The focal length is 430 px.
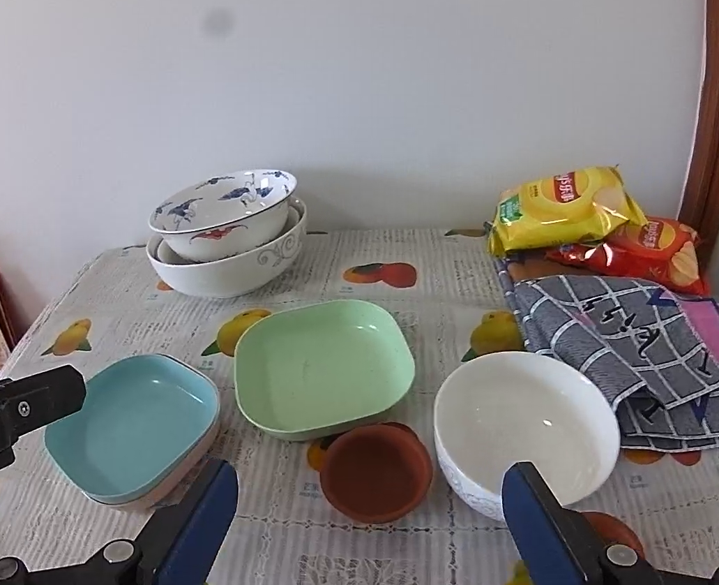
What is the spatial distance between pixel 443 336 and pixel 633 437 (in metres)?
0.199

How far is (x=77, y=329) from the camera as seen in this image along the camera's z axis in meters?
0.458

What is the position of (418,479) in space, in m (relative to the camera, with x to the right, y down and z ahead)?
(0.037, 0.119, 0.254)

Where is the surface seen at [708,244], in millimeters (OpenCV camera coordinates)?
(552, -101, 519)

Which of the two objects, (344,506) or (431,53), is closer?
(344,506)

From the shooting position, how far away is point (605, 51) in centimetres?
45.0

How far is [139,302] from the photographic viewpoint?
49.3 centimetres

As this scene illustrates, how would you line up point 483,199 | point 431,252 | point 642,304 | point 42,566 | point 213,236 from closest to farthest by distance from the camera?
point 42,566
point 642,304
point 213,236
point 431,252
point 483,199

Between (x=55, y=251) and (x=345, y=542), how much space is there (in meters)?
0.725

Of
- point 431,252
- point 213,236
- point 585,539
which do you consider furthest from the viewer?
point 431,252

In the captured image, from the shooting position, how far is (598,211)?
413 mm

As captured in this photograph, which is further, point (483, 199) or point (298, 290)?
point (483, 199)

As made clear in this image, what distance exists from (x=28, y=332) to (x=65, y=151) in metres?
0.296

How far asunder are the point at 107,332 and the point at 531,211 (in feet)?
1.681

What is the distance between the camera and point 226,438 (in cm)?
31.8

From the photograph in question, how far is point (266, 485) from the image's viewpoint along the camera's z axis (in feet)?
0.927

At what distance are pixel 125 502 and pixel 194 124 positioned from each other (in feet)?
1.609

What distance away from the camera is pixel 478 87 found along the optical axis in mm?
504

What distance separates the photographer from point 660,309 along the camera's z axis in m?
0.345

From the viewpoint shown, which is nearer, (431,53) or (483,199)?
(431,53)

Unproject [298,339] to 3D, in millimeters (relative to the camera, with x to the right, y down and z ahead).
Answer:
(-58, 44, 404)

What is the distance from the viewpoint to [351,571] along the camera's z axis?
0.226 m

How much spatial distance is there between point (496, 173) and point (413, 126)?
0.429 ft
